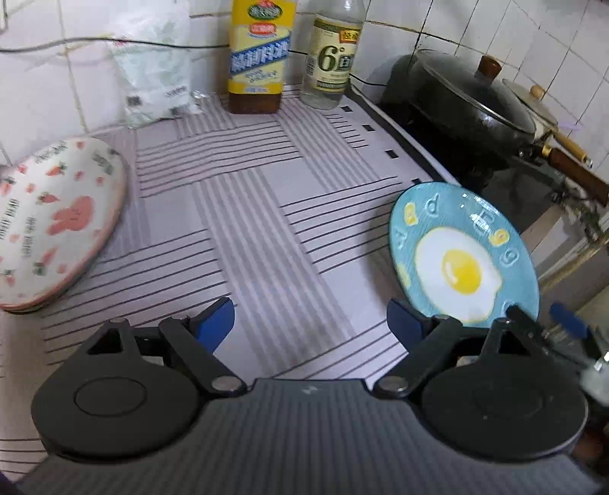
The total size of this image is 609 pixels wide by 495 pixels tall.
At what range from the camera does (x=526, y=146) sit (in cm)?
33.6

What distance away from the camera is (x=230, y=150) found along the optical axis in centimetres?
31.2

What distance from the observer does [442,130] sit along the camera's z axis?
0.384 m

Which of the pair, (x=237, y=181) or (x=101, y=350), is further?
(x=237, y=181)

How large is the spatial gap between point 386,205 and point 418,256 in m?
0.070

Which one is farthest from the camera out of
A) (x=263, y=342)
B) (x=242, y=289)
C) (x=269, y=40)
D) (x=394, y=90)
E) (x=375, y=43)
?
(x=394, y=90)

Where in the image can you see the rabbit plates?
[49, 224]

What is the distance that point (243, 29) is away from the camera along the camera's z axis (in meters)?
0.259

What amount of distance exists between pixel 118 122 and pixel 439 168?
0.471 meters

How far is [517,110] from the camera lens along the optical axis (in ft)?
1.131

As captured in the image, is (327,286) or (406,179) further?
(406,179)

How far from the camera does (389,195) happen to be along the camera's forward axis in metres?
0.315

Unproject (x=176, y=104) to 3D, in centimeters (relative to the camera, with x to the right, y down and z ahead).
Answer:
(-16.5, -16.7, 30.6)

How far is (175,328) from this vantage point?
3.33 inches

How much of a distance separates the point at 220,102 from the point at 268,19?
151 mm

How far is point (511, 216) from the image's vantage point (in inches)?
17.73

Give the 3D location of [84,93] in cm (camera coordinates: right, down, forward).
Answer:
(-30.2, -19.5, 25.9)

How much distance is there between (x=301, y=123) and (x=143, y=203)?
228 millimetres
